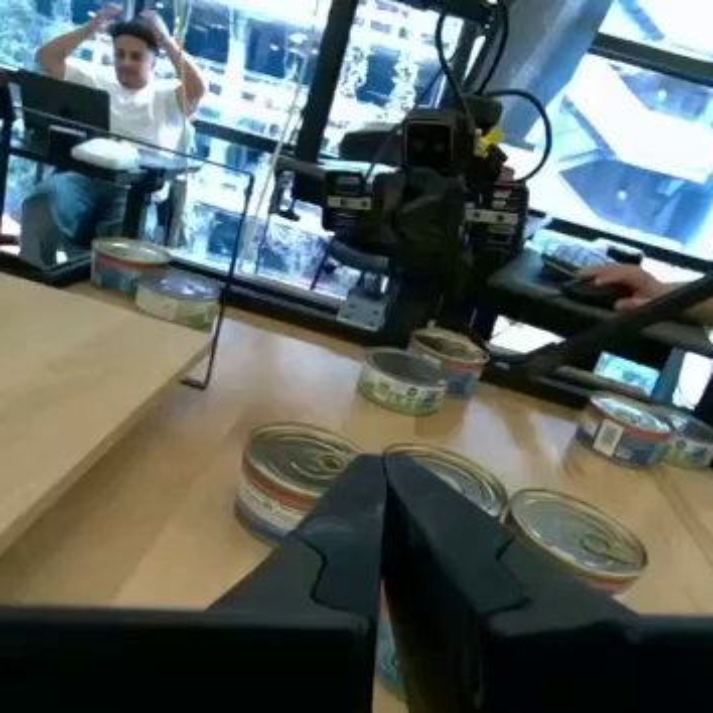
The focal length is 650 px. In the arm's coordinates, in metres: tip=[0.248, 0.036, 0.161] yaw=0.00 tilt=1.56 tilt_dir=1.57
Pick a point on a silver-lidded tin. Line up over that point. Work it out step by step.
Silver-lidded tin: pixel (554, 522)
Spot straight below the gripper: below the image
Gap right in the image ≈ 0.162 m
Gap up in the image ≈ 0.229 m
Image right, in the arm's axes = (cos(yaw), sin(yaw)) = (cos(0.00), sin(0.00)) = (1.000, 0.000)
Image up, in the arm's axes = (-sin(yaw), cos(yaw)) = (0.000, 1.000)
Move = gap right × image right + gap up × image up = 0.162 × (1.000, 0.000) + 0.229 × (0.000, 1.000) = (0.162, 0.229) m
New position = tip + move = (0.248, 0.036) + (0.162, 0.229) = (0.410, 0.265) m
Distance to move = √(0.162² + 0.229²) = 0.281 m
Lined up before moving (within 0.02 m)? 0.281 ≥ 0.02, so no
